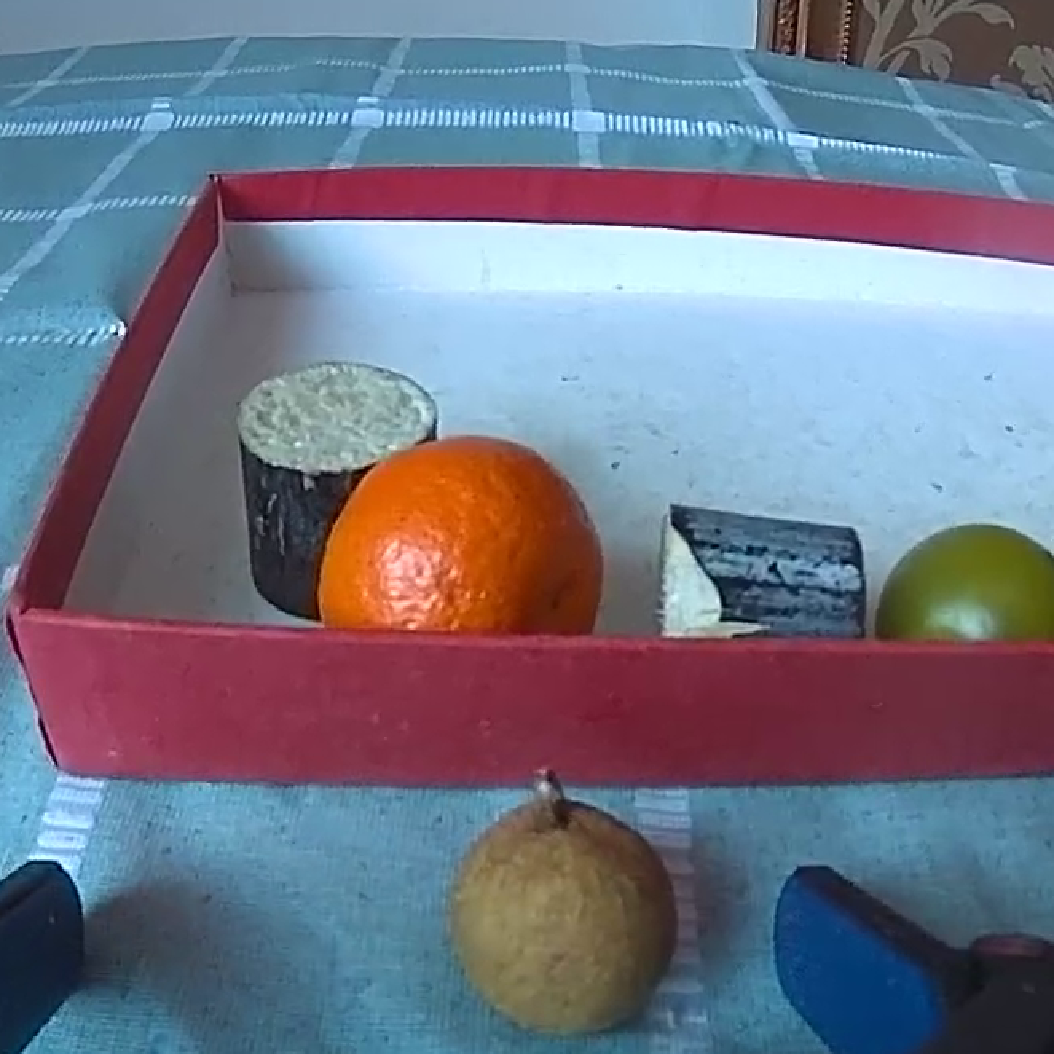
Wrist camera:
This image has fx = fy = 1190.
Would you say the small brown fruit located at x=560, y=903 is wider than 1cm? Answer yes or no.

Yes

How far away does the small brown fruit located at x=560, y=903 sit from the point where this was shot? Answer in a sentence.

Relative to the camera, the small brown fruit located at x=560, y=903 sits at a depth of 13.1cm.

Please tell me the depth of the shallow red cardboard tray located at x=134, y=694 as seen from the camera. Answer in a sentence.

The shallow red cardboard tray located at x=134, y=694 has a depth from the camera of 16.1cm.

